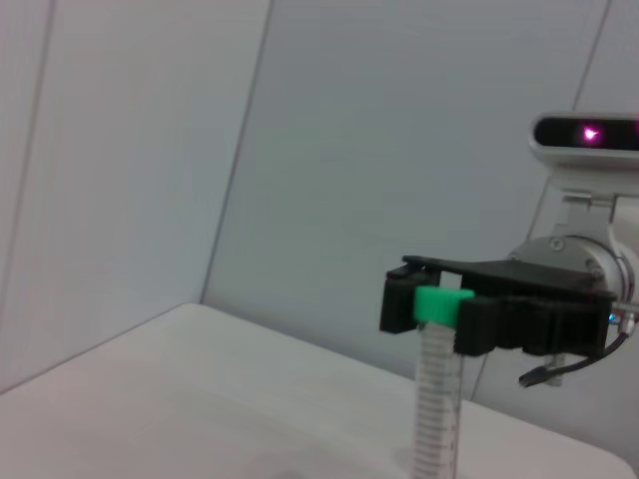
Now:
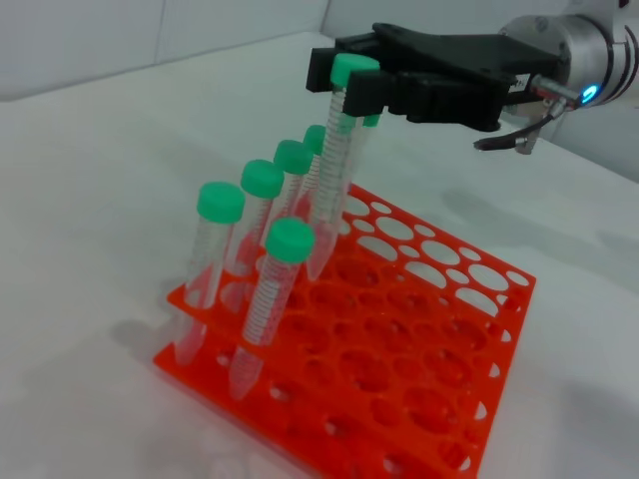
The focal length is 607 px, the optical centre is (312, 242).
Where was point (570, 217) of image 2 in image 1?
out of view
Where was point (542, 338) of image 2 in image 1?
out of view
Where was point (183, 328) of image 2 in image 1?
out of view
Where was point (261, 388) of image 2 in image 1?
out of view
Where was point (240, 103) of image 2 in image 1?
[104, 439]
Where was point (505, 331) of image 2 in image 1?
out of view
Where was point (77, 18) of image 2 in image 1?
out of view
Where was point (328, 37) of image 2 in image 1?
[210, 305]
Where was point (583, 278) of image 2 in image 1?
out of view
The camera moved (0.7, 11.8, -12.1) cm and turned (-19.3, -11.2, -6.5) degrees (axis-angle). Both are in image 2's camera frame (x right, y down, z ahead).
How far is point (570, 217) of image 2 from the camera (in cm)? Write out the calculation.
In image 1: out of view, so can't triangulate
Estimated depth ≈ 67.8 cm
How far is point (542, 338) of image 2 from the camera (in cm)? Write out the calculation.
In image 1: out of view, so can't triangulate
Estimated depth ≈ 47.0 cm
